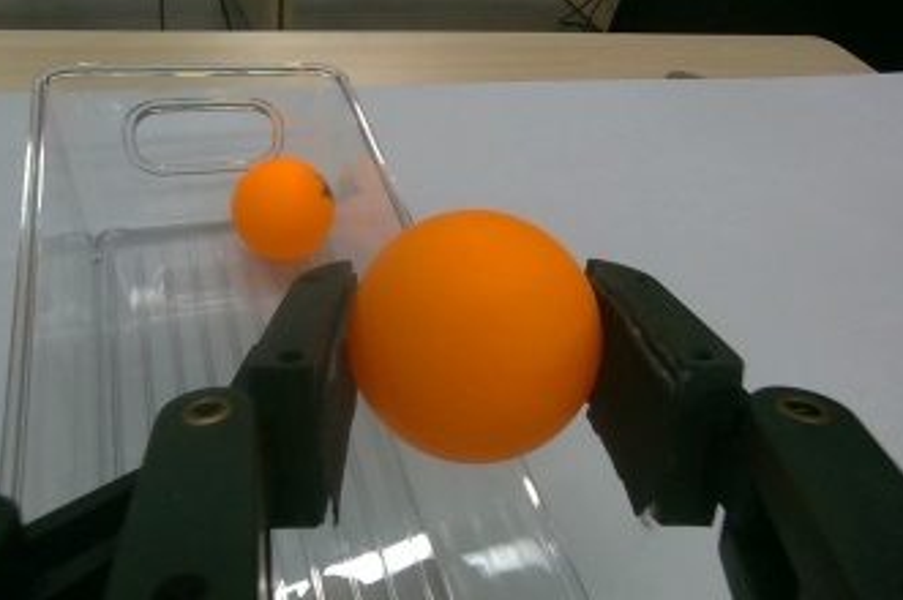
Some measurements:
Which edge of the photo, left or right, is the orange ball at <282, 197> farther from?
right

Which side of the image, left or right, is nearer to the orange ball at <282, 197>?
left

